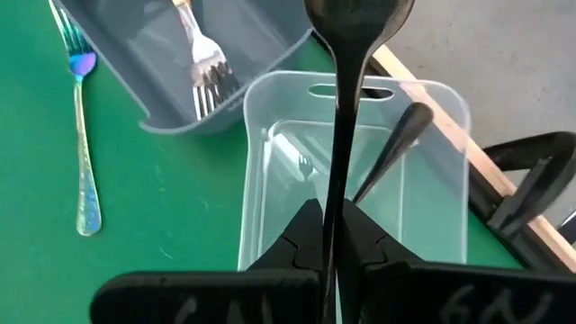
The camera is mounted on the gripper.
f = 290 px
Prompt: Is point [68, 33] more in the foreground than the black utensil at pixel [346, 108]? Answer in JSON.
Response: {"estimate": false}

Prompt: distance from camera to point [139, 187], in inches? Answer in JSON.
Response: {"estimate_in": 10}

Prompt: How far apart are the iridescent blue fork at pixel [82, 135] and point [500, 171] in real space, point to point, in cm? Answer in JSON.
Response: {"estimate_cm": 39}

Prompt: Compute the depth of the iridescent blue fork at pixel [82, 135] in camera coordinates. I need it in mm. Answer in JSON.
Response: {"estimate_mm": 259}

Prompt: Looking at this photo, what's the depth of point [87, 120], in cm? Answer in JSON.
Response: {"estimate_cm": 26}

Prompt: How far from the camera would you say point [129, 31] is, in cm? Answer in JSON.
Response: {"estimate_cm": 27}

